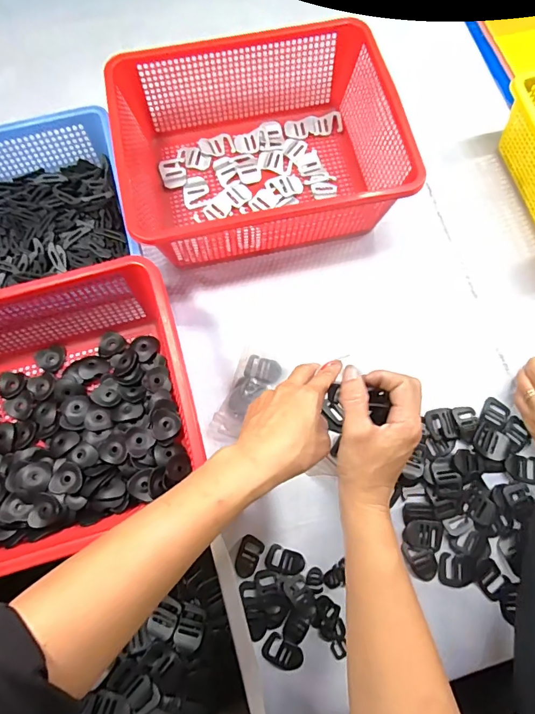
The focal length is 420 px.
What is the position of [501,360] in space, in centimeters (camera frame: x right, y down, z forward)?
(29.7, 0.4, 53.2)

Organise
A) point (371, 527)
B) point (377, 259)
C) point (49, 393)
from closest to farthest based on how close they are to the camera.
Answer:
point (371, 527) < point (49, 393) < point (377, 259)

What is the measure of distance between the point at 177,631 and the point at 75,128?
603mm

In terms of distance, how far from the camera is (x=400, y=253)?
1.861ft

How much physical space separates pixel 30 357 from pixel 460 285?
56.2cm

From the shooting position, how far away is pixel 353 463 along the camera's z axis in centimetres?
32.5

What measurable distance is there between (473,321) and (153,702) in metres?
0.56

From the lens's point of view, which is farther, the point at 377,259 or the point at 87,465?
the point at 377,259

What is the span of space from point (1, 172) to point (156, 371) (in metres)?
0.35

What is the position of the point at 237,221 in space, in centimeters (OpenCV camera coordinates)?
(-3.5, -15.4, 47.5)

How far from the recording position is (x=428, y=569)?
463 mm

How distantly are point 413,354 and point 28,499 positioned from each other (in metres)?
0.48

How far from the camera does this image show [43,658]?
222 mm

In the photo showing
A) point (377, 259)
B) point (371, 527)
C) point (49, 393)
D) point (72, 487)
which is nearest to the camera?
point (371, 527)

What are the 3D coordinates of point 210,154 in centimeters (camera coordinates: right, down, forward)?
(-8.5, -29.9, 61.9)

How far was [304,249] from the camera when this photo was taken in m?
0.57

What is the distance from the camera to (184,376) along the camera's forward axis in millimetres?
408

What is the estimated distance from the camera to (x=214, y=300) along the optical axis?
554 mm

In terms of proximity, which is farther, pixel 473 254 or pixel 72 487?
pixel 473 254

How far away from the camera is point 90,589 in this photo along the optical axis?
0.24 metres

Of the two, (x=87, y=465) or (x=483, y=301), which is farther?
(x=483, y=301)

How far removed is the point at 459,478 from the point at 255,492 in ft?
0.96

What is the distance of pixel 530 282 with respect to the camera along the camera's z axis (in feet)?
1.85
